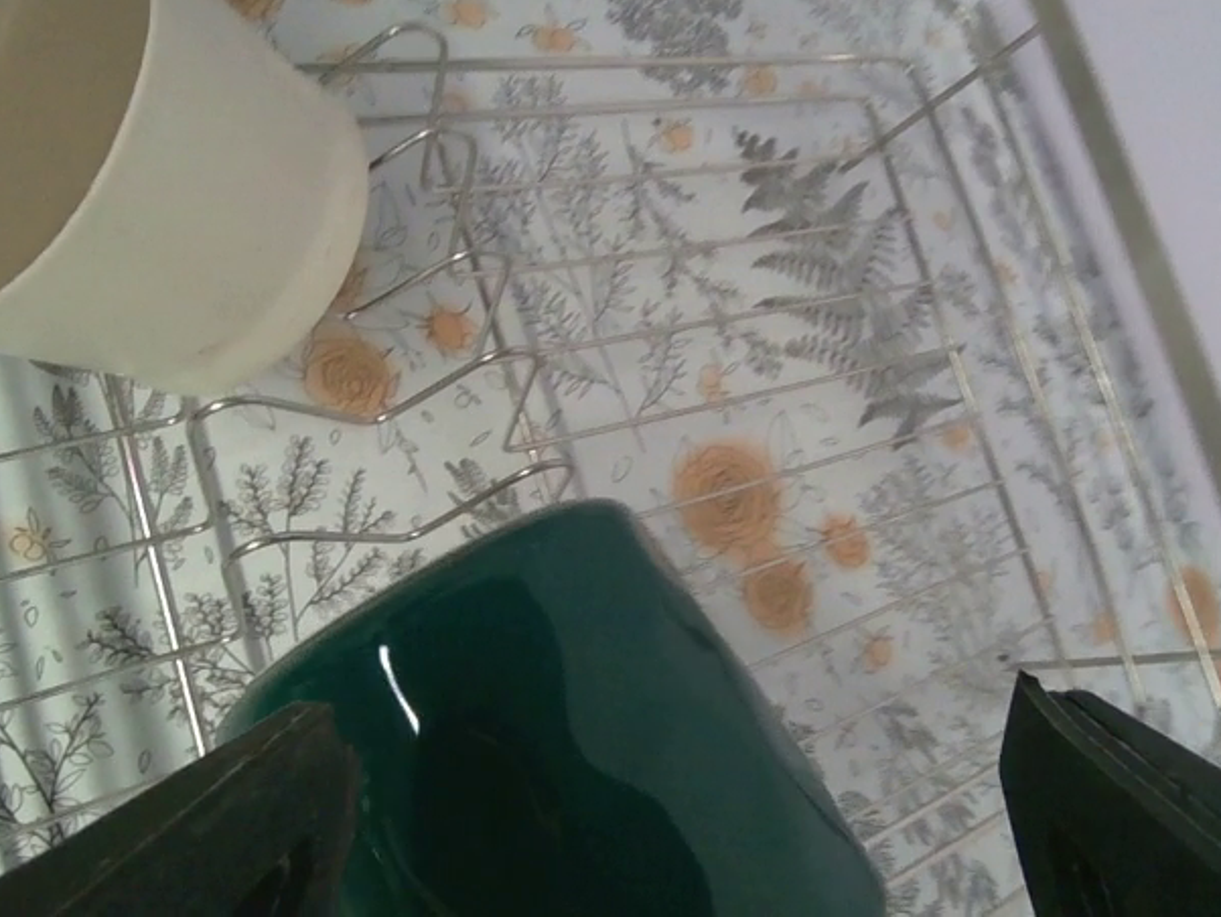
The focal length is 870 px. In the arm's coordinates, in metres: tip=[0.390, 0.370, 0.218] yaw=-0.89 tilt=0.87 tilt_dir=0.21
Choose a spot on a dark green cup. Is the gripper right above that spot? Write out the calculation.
Dark green cup: pixel (566, 735)
Where the gripper would land: (578, 739)
Gap right in the picture ~ -0.002 m
Gap up in the picture ~ 0.000 m
Picture right, in the arm's axes = (cos(yaw), sin(yaw)) = (cos(-0.89), sin(-0.89)) = (0.629, -0.777)
Picture up, in the arm's axes = (-sin(yaw), cos(yaw)) = (0.777, 0.629)
Move = gap right * picture right + gap up * picture up = -0.002 * (0.629, -0.777) + 0.000 * (0.777, 0.629) = (-0.001, 0.002) m
Target = tip + move = (0.390, 0.370) + (-0.001, 0.002) = (0.389, 0.372) m
Length of the move = sqrt((-0.001)**2 + 0.002**2) = 0.002 m
Lined up (within 0.02 m)? 0.002 < 0.02, so yes
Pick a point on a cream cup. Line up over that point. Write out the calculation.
Cream cup: pixel (59, 167)
Where the gripper would land: (578, 739)
Gap right in the picture ~ -0.085 m
Gap up in the picture ~ 0.089 m
Picture right, in the arm's axes = (cos(yaw), sin(yaw)) = (cos(-0.89), sin(-0.89)) = (0.629, -0.777)
Picture up, in the arm's axes = (-sin(yaw), cos(yaw)) = (0.777, 0.629)
Move = gap right * picture right + gap up * picture up = -0.085 * (0.629, -0.777) + 0.089 * (0.777, 0.629) = (0.016, 0.122) m
Target = tip + move = (0.390, 0.370) + (0.016, 0.122) = (0.406, 0.492) m
Length of the move = sqrt(0.016**2 + 0.122**2) = 0.123 m
Lined up to begin with (within 0.02 m)? 0.123 >= 0.02, so no
